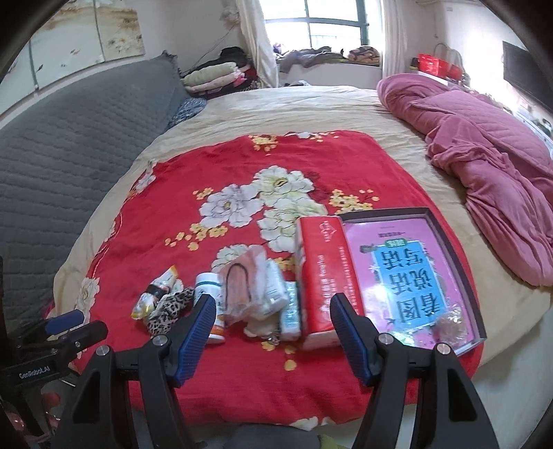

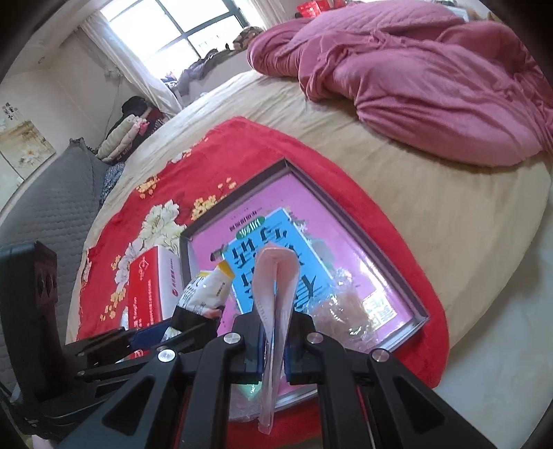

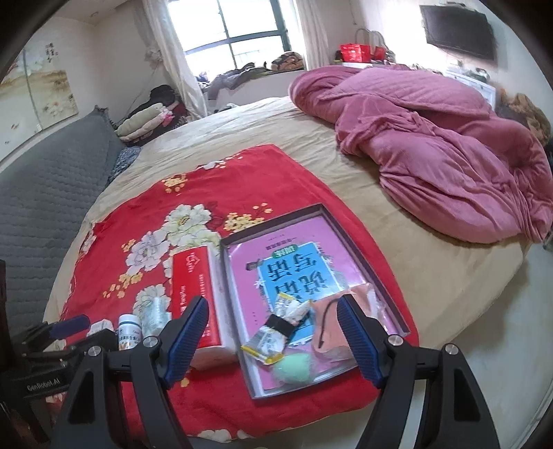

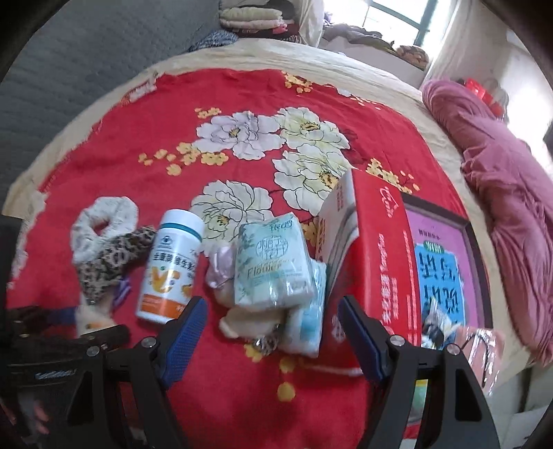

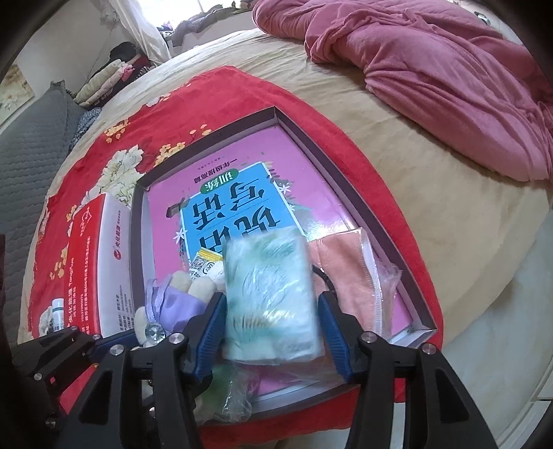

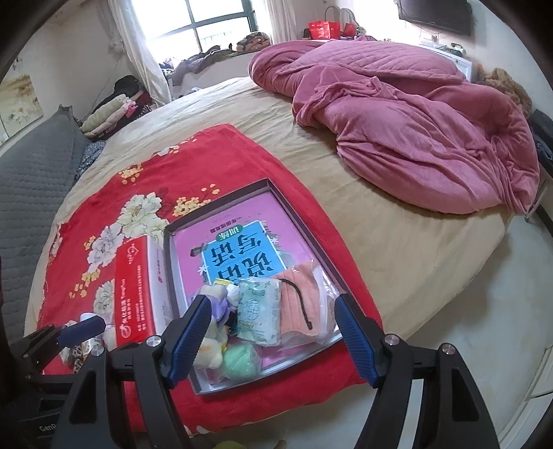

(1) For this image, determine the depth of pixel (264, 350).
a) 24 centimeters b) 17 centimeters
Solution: a
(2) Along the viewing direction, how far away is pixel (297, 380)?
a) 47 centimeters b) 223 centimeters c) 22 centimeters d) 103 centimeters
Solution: c
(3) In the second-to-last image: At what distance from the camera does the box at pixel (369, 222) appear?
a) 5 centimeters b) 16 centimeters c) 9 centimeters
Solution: b
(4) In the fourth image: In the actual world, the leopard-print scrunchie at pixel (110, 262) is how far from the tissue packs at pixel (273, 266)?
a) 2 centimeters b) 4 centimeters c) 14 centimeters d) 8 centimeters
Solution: c
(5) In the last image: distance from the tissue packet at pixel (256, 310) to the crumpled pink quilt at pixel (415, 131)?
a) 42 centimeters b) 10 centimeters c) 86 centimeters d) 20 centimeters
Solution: a
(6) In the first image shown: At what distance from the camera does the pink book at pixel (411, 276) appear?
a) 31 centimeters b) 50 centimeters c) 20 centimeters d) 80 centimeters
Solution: a
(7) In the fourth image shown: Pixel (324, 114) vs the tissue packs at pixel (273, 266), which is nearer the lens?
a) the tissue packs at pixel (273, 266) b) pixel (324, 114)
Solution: a
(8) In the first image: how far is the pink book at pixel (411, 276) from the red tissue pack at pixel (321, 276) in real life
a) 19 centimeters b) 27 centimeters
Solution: a
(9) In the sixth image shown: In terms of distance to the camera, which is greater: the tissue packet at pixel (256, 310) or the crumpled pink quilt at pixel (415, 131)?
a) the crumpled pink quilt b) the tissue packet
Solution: a
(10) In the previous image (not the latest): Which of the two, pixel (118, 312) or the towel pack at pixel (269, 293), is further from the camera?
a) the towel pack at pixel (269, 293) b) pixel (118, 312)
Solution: b
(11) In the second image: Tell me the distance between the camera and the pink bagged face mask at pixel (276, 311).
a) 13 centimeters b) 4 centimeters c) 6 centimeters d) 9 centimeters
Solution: d
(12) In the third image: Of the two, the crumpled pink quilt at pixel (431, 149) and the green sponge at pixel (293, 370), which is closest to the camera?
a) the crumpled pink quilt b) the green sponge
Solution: b
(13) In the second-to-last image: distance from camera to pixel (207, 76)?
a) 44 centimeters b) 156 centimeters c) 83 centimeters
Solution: a
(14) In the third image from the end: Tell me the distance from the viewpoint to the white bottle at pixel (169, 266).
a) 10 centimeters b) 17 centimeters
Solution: b
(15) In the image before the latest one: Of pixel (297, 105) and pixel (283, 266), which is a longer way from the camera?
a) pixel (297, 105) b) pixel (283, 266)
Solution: a
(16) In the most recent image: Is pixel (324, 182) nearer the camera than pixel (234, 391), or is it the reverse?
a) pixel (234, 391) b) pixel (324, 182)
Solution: a
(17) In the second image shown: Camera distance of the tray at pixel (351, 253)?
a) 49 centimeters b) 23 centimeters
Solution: b
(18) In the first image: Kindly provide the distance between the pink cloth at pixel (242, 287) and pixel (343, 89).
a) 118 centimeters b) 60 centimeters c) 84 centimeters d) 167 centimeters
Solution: d
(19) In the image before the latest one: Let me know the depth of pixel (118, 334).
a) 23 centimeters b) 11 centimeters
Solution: b
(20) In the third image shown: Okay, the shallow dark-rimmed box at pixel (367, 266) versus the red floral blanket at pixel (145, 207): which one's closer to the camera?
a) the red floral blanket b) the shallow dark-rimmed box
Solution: b
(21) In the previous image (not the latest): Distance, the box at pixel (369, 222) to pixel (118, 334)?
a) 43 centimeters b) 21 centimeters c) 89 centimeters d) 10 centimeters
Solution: b
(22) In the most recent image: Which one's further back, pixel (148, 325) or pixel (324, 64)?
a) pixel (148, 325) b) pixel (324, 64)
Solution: b
